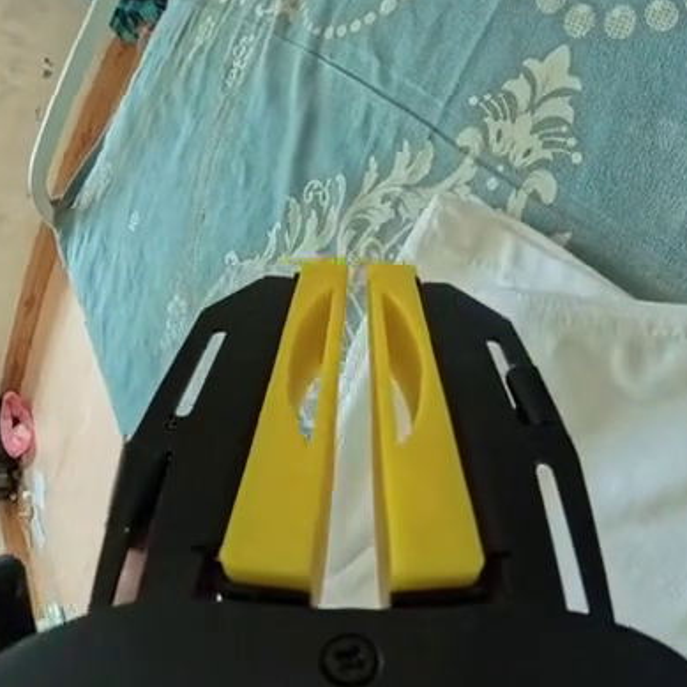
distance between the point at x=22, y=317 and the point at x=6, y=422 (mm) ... 954
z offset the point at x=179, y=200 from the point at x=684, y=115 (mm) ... 390
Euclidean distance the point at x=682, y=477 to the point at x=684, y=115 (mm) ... 199
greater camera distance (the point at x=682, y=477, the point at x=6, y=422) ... point at x=6, y=422
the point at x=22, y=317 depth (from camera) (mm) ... 3768
